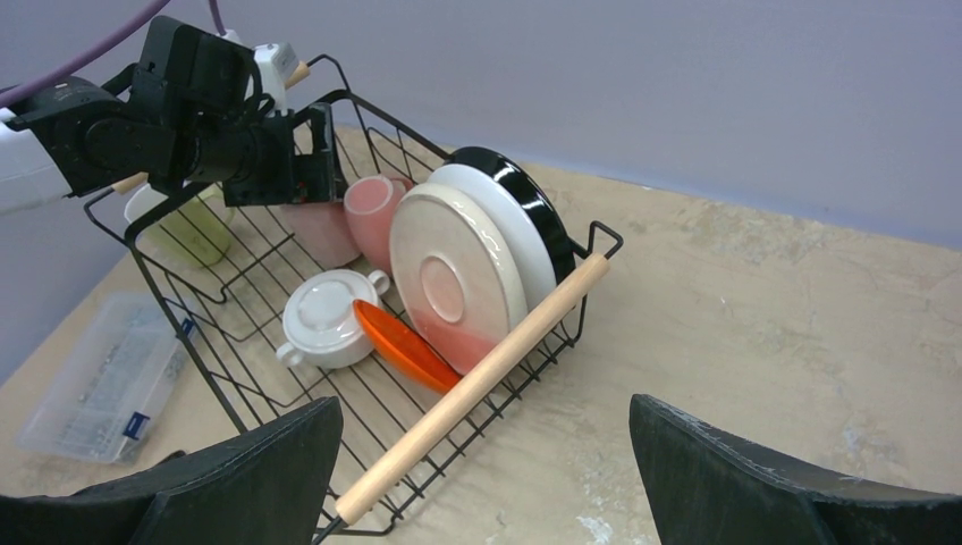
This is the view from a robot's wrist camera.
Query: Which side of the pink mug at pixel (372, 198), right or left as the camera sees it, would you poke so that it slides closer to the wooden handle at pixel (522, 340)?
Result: left
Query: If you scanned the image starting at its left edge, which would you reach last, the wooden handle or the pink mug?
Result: the wooden handle
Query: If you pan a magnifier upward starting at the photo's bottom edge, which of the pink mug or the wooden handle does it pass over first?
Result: the wooden handle
